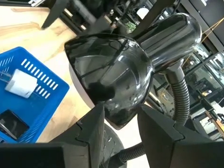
Depth-wise, along the approach, the white charger adapter at (20, 83) lies in front of the fingers by fifteen centimetres.
Depth-wise, along the approach, the black charger adapter at (6, 122) lies in front of the fingers by nine centimetres.
For a straight-on approach to the black charger adapter at (6, 122), shift the end effector sixteen centimetres to the left and seven centimetres down.
The left/right gap between the gripper fingers and the white charger adapter at (20, 83) measures sixteen centimetres to the left.
